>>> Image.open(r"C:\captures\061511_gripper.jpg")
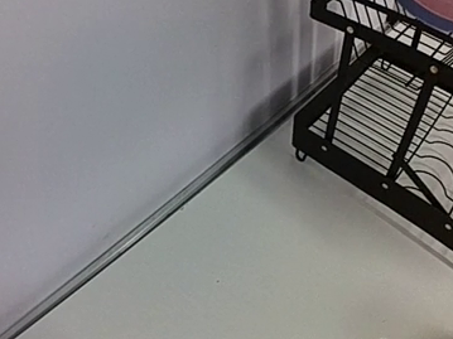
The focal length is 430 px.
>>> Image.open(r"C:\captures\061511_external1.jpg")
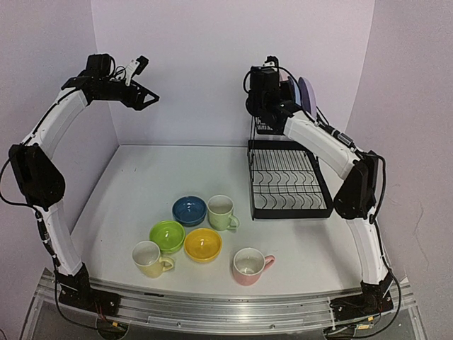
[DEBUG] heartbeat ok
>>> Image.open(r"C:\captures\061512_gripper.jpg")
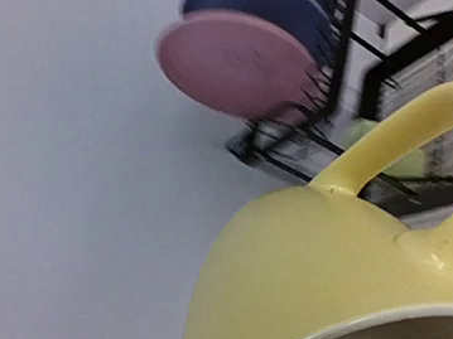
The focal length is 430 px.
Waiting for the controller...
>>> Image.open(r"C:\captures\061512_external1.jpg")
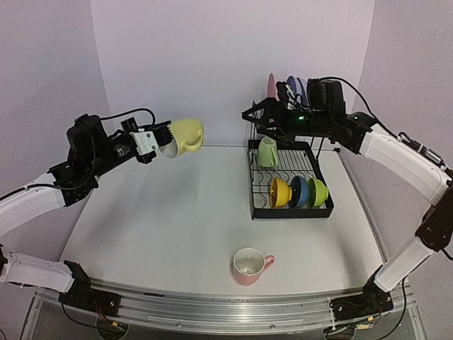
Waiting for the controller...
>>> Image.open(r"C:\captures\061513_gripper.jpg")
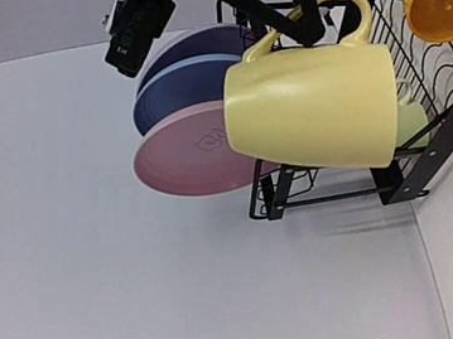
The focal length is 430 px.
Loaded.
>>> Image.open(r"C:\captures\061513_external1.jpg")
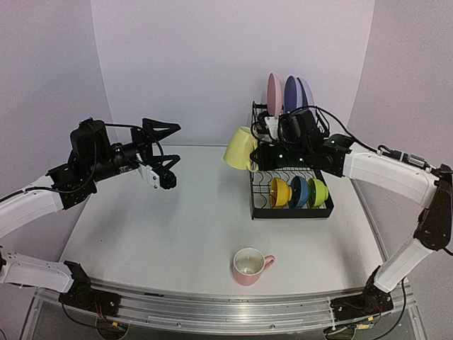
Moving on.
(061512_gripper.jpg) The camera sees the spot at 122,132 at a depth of 629 mm.
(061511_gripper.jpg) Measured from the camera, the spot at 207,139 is 592 mm away.
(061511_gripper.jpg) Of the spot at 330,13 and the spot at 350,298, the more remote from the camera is the spot at 350,298.
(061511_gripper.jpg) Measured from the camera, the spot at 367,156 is 599 mm away.
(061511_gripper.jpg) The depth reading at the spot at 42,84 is 353 mm.
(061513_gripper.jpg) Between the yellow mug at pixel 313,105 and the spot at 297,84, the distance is 15 mm.
